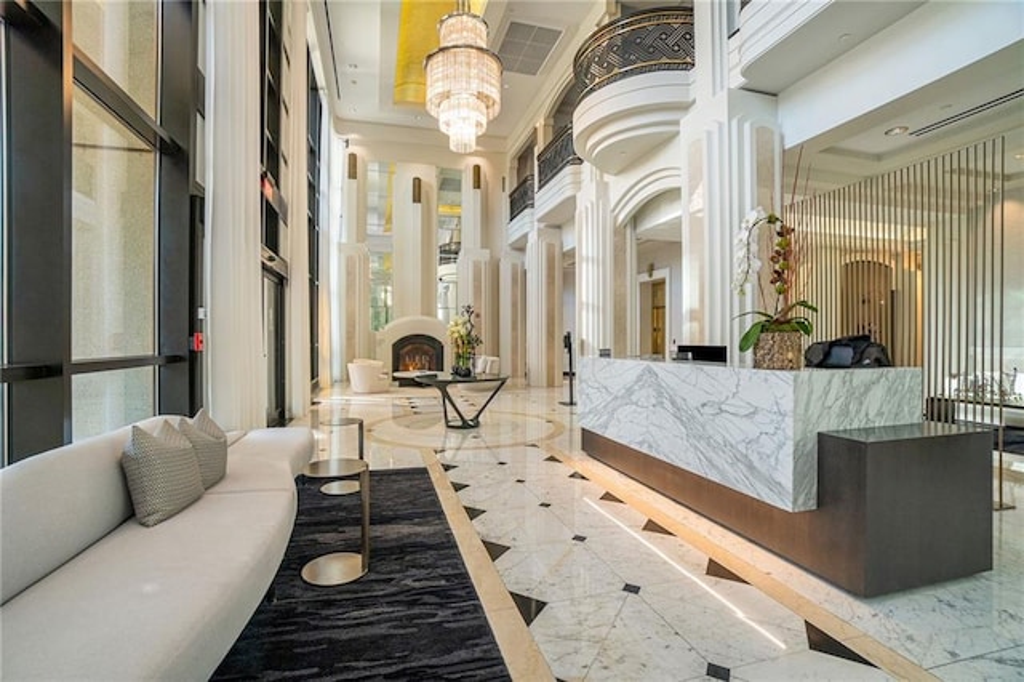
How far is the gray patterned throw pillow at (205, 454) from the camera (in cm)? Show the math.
Endpoints: (182, 419), (212, 487)
Real size ≈ 39.2 cm
Apparent size = √((212 − 182)² + (487 − 419)²) = 74 px
Focal length ≈ 490 px
Depth = focal length × real size / apparent size = 490 × 39.2 / 74 = 259.6 cm
